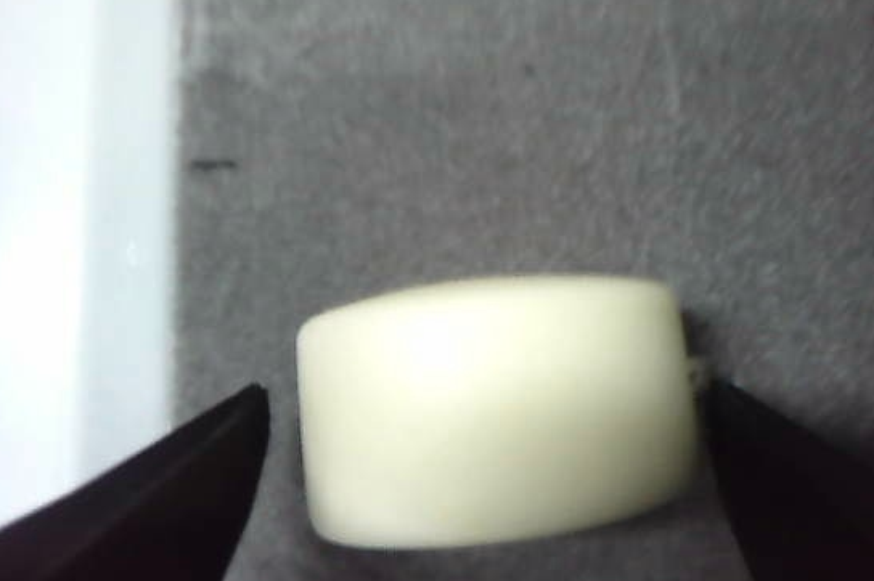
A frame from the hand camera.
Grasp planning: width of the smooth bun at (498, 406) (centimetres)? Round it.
roughly 3 centimetres
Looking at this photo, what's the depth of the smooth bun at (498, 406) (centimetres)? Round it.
roughly 9 centimetres
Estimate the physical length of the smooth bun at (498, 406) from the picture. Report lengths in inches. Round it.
roughly 2 inches
